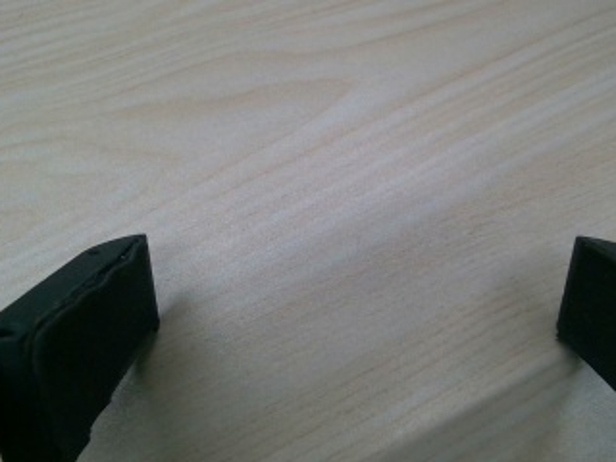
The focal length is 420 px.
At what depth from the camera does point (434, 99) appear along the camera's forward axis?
0.411ft

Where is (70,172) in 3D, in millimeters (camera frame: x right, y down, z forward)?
(-66, -16, 118)

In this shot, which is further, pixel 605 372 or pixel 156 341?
pixel 156 341

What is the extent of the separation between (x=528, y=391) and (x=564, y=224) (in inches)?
1.75

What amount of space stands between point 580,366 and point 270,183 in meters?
0.086

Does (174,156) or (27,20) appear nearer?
(174,156)

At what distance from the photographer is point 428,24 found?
14.0 cm

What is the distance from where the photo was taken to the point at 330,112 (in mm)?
124

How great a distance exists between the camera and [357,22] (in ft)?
0.464

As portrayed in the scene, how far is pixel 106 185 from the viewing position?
11.6cm

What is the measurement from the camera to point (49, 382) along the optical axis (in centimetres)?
5.8

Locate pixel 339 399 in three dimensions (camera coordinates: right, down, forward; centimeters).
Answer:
(0.7, 3.6, 8.9)

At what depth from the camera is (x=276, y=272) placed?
4.05 inches

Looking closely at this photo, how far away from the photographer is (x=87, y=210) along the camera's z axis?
4.43 inches

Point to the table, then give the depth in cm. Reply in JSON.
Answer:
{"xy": [316, 145], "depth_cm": 11.9}

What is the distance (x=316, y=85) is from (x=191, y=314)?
0.077 meters

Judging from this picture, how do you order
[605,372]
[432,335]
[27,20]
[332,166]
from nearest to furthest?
[605,372] → [432,335] → [332,166] → [27,20]

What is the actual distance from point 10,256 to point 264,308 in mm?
67
